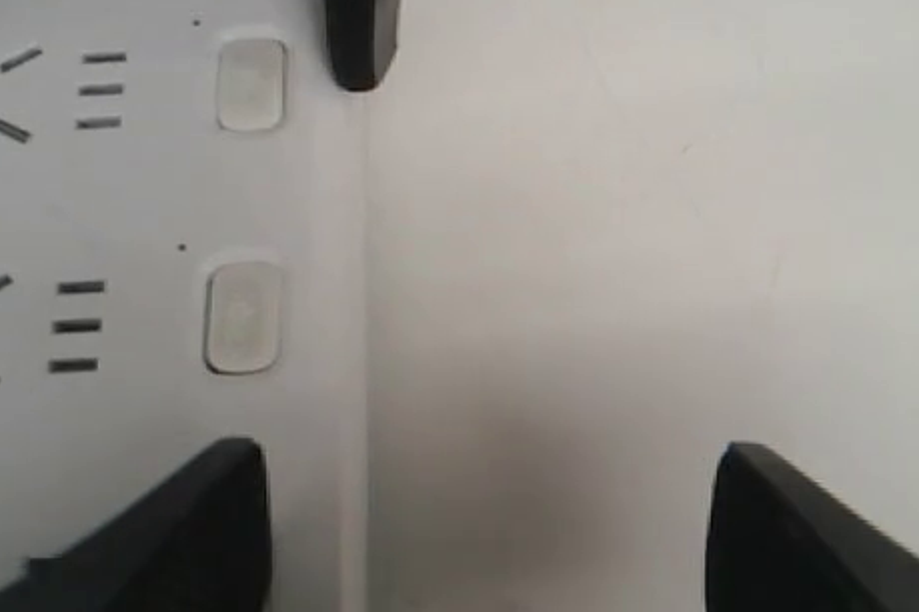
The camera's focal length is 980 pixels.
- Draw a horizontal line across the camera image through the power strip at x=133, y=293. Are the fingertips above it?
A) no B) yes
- A
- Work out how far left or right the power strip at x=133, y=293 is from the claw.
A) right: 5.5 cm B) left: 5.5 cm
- B
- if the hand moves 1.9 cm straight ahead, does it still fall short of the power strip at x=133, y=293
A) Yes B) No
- A
